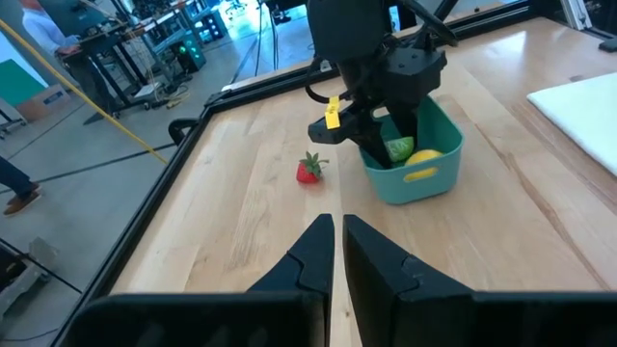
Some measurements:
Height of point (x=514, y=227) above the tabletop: 0.000 m
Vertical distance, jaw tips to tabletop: 0.174 m
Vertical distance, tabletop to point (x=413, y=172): 0.049 m
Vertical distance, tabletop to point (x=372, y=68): 0.134 m
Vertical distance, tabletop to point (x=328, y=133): 0.100 m
